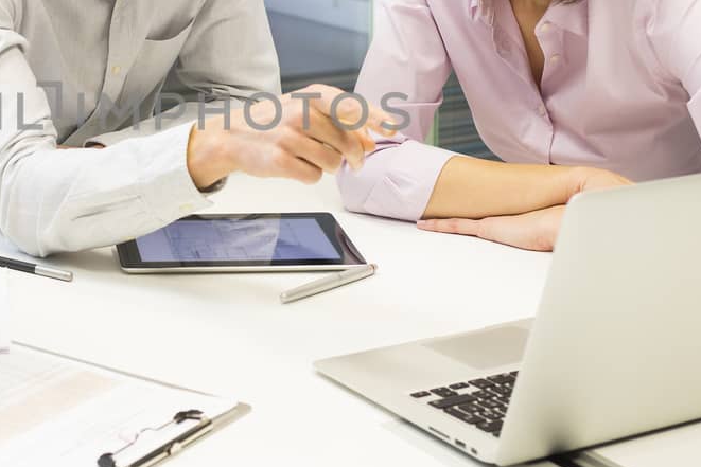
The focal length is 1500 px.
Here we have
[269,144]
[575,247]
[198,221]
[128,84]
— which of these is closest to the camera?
[575,247]

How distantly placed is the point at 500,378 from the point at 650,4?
2.91 ft

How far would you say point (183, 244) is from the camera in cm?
185

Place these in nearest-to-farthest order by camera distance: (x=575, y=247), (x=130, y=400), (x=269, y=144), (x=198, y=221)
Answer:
(x=575, y=247) < (x=130, y=400) < (x=269, y=144) < (x=198, y=221)

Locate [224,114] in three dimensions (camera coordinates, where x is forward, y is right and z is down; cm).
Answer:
(173, -15, -14)

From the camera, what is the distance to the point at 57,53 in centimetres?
221

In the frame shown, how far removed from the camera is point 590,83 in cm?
226

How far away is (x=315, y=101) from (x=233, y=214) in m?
0.40

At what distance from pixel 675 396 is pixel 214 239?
27.1 inches

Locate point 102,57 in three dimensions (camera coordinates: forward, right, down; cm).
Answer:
(227, -38, -27)

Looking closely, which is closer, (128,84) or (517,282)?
(517,282)

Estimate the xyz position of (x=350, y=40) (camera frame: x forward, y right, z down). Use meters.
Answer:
(4.48, 0.00, -0.57)

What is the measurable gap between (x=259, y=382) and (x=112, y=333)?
20 centimetres

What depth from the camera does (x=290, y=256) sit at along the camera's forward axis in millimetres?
1808

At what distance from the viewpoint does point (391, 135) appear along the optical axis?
2.04 m

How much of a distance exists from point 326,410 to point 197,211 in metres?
0.56

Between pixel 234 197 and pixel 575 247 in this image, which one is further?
pixel 234 197

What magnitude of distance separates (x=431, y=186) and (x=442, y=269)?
0.61 ft

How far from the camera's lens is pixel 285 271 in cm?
177

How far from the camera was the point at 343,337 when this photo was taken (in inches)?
62.4

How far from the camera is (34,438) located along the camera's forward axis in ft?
4.25

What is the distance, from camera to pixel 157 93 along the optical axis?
245cm

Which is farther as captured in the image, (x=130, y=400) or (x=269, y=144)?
(x=269, y=144)
